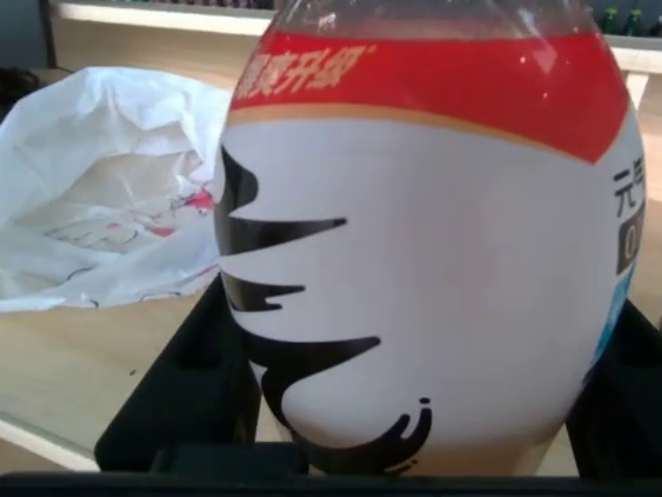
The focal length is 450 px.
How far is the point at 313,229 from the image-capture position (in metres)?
0.06

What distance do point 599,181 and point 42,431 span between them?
319mm

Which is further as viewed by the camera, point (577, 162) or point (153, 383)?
point (153, 383)

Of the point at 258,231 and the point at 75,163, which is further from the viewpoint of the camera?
the point at 75,163

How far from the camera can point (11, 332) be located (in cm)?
34.8

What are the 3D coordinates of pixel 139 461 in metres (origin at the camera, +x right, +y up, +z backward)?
(-0.027, -0.030, -0.067)

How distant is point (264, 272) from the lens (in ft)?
0.23

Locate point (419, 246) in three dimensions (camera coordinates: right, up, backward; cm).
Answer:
(1.2, 0.0, -6.0)

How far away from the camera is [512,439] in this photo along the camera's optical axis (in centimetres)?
7.4

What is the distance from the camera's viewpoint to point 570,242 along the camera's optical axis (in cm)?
6.1

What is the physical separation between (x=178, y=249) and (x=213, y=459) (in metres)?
0.34

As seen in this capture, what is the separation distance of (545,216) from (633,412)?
36mm

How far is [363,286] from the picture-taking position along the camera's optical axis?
6.3cm

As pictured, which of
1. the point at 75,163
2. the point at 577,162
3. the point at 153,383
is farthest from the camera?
the point at 75,163

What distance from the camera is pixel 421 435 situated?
2.86 inches

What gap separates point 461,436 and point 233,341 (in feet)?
0.14

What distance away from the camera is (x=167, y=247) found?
0.38 metres

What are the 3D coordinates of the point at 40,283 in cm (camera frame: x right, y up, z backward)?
(-22.4, -2.7, -37.4)

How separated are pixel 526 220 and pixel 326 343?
0.110ft

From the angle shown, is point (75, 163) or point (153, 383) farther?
point (75, 163)

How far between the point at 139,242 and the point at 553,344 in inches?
17.44

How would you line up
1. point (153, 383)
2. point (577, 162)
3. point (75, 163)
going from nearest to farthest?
1. point (577, 162)
2. point (153, 383)
3. point (75, 163)

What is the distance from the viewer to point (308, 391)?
0.07 metres
